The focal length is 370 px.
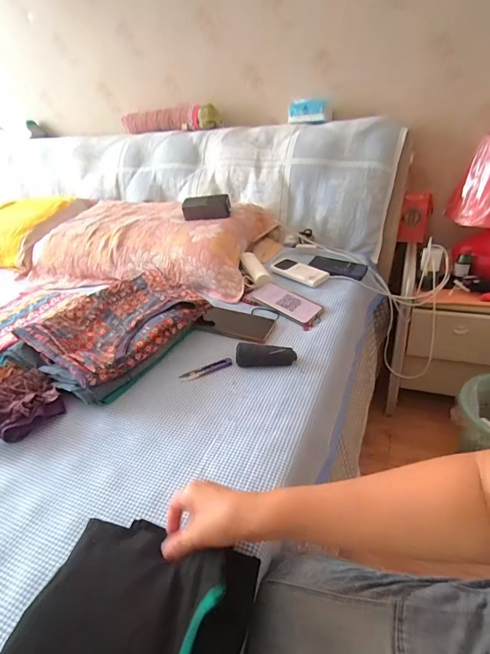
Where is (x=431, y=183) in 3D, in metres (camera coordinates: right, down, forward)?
(0.582, -0.448, 1.177)

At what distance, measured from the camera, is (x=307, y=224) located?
1.096 m

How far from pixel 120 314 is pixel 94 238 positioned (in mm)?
407

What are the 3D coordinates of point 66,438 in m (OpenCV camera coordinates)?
(-0.279, 0.174, 0.577)

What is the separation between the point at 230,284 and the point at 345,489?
62.4cm

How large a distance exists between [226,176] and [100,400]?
0.823m

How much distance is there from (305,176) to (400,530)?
3.227 feet

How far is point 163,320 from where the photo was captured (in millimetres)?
708

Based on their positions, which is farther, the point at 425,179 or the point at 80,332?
the point at 425,179

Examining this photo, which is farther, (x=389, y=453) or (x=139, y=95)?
(x=139, y=95)

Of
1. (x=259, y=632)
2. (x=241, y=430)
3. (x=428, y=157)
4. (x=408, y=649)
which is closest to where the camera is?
(x=408, y=649)

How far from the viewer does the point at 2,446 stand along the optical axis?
1.834 feet

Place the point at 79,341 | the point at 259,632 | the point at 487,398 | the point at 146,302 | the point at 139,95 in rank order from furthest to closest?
the point at 139,95
the point at 487,398
the point at 146,302
the point at 79,341
the point at 259,632

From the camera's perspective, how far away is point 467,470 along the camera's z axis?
0.331m

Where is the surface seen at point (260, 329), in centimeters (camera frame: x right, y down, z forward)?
(3.4, 0.7, 82.6)

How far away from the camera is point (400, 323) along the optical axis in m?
1.063

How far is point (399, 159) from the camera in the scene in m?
1.077

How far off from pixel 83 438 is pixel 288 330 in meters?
0.437

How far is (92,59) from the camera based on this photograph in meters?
1.445

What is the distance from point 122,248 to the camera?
38.96 inches

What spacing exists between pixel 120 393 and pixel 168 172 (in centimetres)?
88.7

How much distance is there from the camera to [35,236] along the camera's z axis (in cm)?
115.6

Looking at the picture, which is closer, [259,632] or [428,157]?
[259,632]
